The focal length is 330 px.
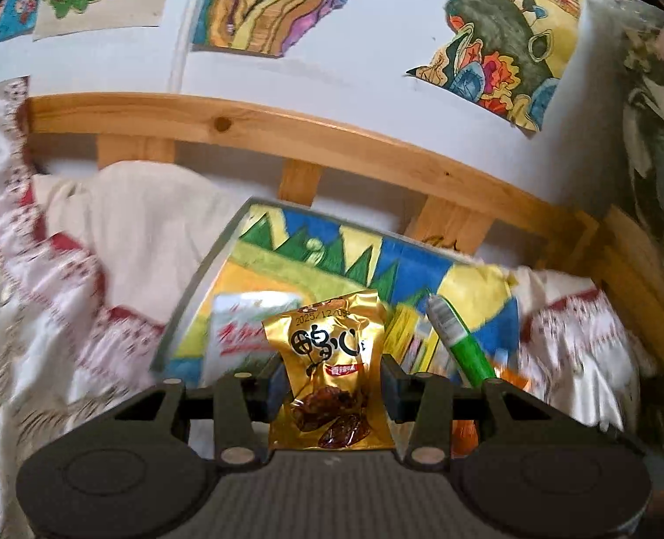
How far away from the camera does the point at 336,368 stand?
0.141 meters

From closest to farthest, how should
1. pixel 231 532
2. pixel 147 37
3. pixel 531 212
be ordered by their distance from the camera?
pixel 231 532
pixel 147 37
pixel 531 212

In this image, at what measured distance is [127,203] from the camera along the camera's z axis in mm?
310

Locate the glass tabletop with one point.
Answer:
[187, 295]

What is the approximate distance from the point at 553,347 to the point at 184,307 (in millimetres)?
404

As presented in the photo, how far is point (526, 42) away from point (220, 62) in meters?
0.422

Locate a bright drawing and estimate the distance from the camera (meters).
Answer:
(327, 251), 0.384 meters

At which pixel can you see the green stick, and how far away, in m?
[458,338], 0.173 m

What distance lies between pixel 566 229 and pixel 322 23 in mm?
485

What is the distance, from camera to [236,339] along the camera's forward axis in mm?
275

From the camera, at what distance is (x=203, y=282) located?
1.020ft

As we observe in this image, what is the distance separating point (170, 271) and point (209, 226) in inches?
2.76

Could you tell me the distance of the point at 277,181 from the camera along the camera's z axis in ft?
1.282

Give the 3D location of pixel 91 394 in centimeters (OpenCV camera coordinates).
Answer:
(-21.7, 10.9, 21.7)

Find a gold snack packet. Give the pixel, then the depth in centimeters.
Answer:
(331, 369), 14.1 centimeters

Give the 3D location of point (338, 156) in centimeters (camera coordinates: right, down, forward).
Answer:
(0.7, -13.1, 36.2)

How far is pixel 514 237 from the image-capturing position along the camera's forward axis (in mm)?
451

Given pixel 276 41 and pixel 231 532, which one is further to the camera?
pixel 276 41

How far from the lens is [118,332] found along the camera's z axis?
0.872ft

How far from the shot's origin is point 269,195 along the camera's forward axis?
0.400 meters

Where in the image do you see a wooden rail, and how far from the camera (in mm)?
(288, 133), 342 mm

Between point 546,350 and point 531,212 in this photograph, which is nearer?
point 546,350
